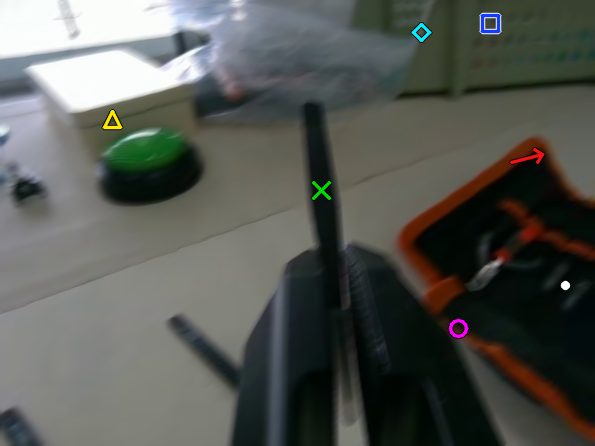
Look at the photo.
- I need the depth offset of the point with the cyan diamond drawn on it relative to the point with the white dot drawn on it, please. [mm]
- Around 164 mm.
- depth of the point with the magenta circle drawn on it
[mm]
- Around 169 mm.
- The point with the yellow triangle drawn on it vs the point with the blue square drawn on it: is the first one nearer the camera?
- Yes.
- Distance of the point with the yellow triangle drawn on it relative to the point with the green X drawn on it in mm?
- Around 246 mm.
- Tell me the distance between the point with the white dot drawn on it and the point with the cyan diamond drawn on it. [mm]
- Around 274 mm.
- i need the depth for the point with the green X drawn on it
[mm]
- Around 91 mm.
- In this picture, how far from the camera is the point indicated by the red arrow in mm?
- Around 243 mm.
